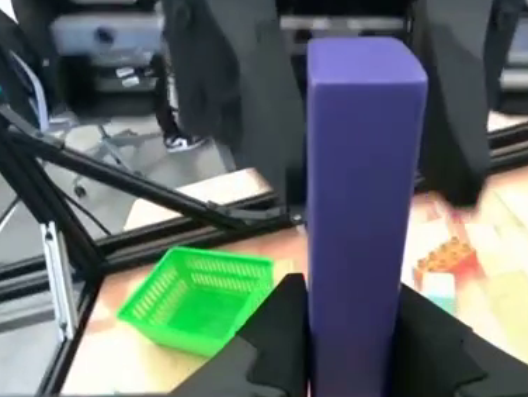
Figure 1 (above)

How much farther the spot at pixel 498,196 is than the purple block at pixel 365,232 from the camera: 46 cm.
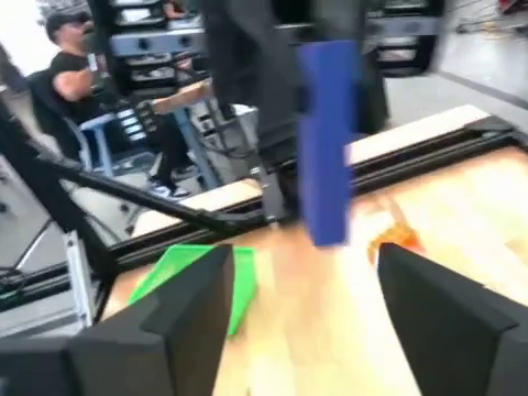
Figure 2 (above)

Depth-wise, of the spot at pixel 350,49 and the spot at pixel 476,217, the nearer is the spot at pixel 350,49.
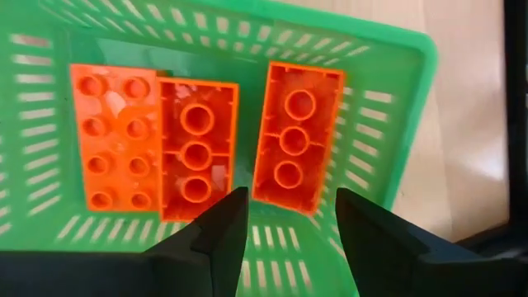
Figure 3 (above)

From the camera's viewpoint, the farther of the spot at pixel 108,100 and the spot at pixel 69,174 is the spot at pixel 69,174.
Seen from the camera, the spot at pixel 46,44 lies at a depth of 12 cm.
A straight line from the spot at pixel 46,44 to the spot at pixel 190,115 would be 7 cm long.
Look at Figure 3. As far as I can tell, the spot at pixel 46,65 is 12 cm from the camera.
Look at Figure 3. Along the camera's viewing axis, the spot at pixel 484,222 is 21 cm out.
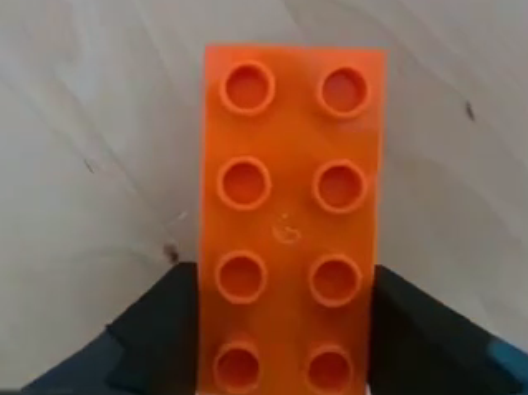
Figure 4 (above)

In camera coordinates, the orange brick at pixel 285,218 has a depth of 10 cm.
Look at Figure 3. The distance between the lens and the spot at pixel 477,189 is 20 cm.
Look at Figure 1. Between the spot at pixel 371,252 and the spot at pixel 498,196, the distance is 53 cm.
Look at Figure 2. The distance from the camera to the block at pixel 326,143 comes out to 13 cm.
